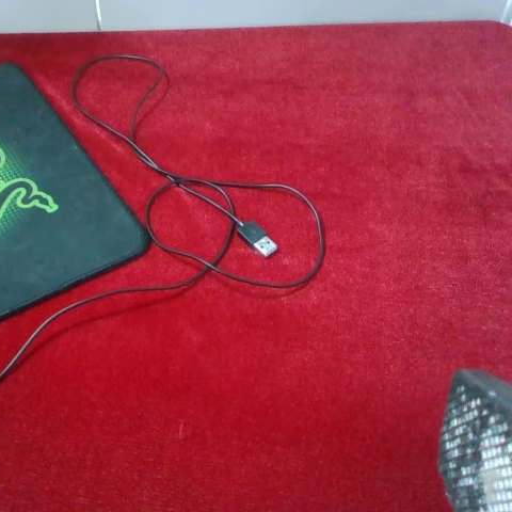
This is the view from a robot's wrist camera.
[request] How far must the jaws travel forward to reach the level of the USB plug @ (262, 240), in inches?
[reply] 13 in
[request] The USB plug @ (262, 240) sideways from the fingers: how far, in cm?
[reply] right by 6 cm
